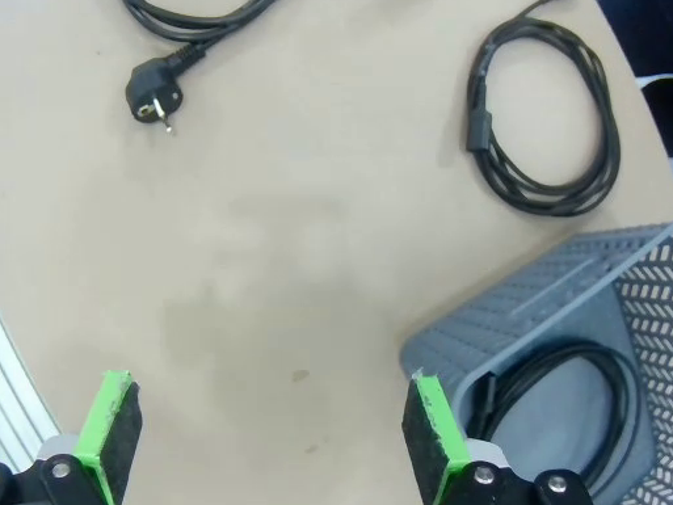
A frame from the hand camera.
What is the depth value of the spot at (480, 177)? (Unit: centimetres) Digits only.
35.6
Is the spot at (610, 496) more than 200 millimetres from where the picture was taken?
yes
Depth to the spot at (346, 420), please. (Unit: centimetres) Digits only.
34.3
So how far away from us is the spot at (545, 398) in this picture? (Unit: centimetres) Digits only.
36.7
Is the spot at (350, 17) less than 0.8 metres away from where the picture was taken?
yes
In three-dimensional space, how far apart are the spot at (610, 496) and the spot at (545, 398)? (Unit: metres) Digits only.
0.161
